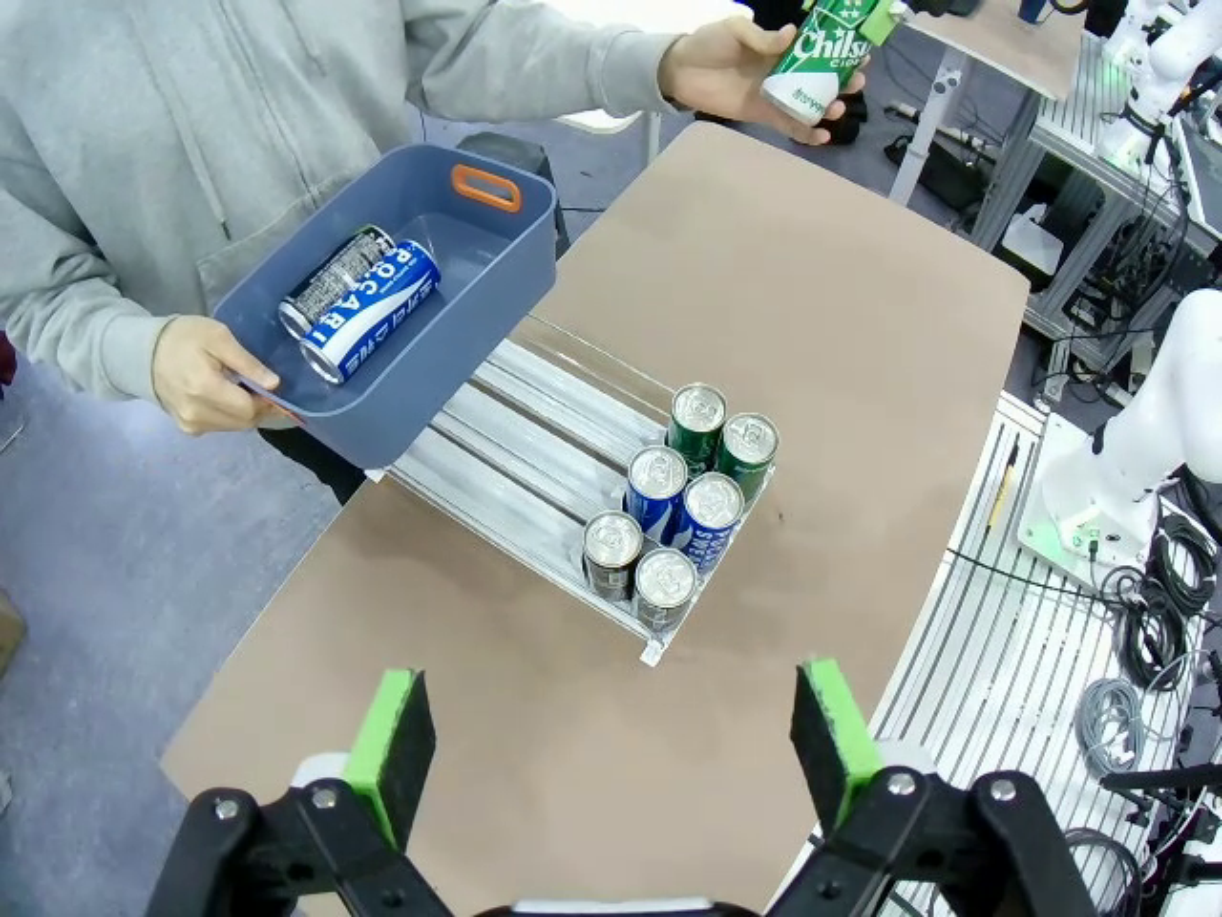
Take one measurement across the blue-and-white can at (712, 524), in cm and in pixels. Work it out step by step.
Real size ≈ 4.8 cm
Edges: (682, 508), (731, 534)
Apparent size = √((731 − 682)² + (534 − 508)²) = 55 px
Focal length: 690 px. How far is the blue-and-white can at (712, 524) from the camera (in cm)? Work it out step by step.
Depth = focal length × real size ÷ apparent size = 690 × 4.8 ÷ 55 = 60.2 cm
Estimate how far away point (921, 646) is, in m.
0.799
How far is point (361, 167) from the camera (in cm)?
60.0
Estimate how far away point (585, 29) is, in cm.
54.9
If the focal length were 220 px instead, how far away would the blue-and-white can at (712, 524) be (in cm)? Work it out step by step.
Depth = focal length × real size ÷ apparent size = 220 × 4.8 ÷ 55 = 19.2 cm
